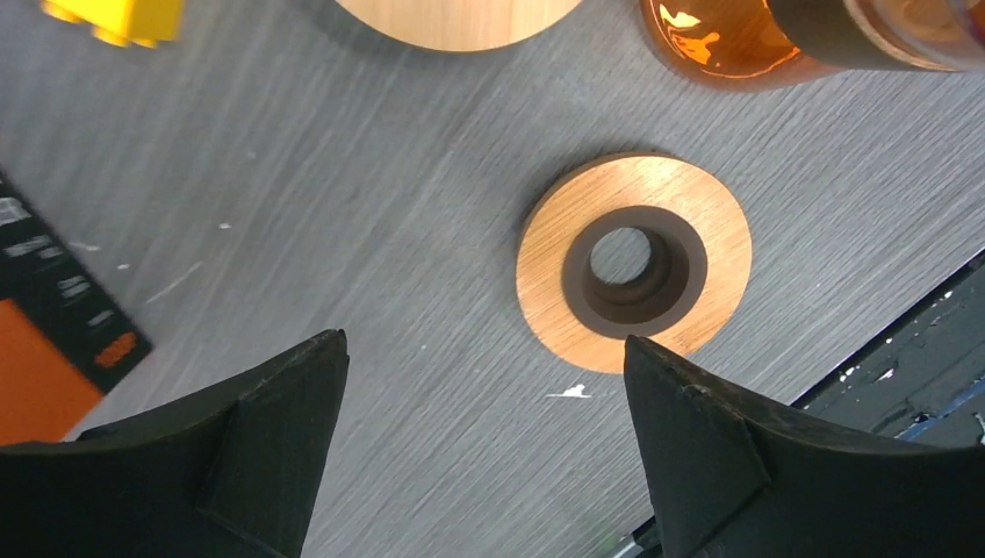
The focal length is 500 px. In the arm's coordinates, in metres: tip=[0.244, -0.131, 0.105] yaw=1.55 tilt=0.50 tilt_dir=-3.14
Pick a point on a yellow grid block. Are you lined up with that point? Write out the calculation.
Yellow grid block: at (135, 29)
Where the gripper would land: (489, 249)
Gap right in the picture ~ -0.122 m
Gap up in the picture ~ 0.089 m
Picture right, in the arm's axes = (cos(yaw), sin(yaw)) = (cos(1.55), sin(1.55)) = (0.021, 1.000)
Picture up, in the arm's axes = (-sin(yaw), cos(yaw)) = (-1.000, 0.021)
Move = gap right * picture right + gap up * picture up = -0.122 * (0.021, 1.000) + 0.089 * (-1.000, 0.021) = (-0.092, -0.120) m
Target = tip + move = (0.244, -0.131) + (-0.092, -0.120) = (0.152, -0.251) m
Distance to move = sqrt((-0.092)**2 + (-0.120)**2) = 0.151 m
Lined up (within 0.02 m)? 0.151 >= 0.02, so no
